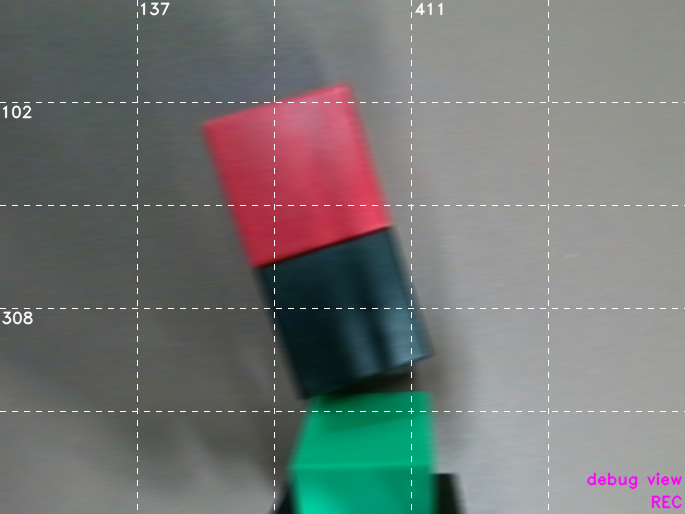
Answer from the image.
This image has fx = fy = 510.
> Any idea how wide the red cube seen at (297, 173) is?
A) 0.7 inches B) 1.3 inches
B
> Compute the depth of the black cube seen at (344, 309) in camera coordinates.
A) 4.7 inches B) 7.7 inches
A
